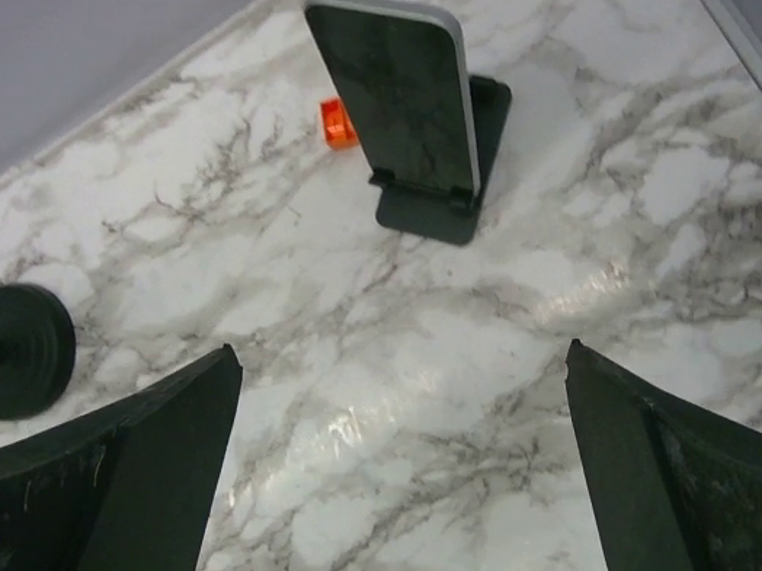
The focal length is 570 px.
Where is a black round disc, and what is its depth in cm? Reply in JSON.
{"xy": [23, 317], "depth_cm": 44.7}
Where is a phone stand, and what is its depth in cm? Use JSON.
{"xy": [444, 217], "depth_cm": 38.7}
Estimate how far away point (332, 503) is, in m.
0.397
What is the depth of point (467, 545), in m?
0.374
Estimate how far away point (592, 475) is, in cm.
12.6
